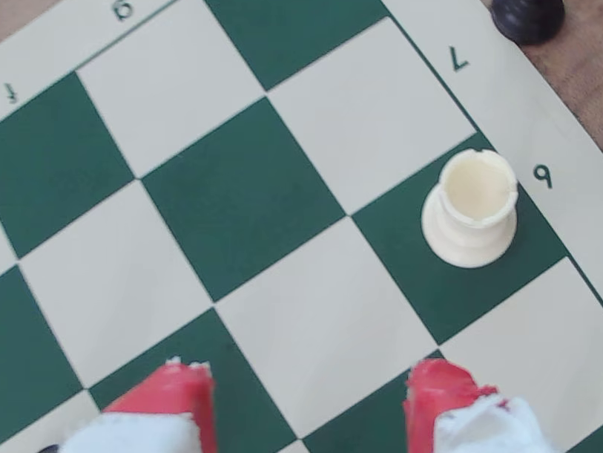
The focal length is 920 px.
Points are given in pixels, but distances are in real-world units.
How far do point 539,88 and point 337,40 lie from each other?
0.170 feet

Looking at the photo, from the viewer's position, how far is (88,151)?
0.747ft

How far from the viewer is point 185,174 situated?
0.730 ft

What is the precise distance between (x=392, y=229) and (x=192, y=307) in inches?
1.98

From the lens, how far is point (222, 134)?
224 millimetres

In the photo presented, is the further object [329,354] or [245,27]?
[245,27]

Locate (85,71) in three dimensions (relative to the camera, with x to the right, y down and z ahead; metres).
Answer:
(-0.057, -0.041, 0.233)

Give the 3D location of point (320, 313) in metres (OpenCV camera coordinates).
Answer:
(0.004, 0.020, 0.210)

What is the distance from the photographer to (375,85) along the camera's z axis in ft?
0.729

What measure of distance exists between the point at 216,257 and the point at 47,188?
0.049 m

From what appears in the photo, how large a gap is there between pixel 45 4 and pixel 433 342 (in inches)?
5.48

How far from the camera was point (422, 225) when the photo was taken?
20.8 centimetres

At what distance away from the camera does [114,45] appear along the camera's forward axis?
0.234 metres

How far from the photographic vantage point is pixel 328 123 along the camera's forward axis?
221 mm

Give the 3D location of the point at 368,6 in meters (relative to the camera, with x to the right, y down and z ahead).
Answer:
(0.017, -0.056, 0.228)

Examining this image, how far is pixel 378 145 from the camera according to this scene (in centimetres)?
21.8

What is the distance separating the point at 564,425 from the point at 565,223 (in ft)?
0.156

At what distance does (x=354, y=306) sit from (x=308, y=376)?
0.019 m

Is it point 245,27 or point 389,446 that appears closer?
point 389,446

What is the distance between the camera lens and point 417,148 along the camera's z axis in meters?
0.217
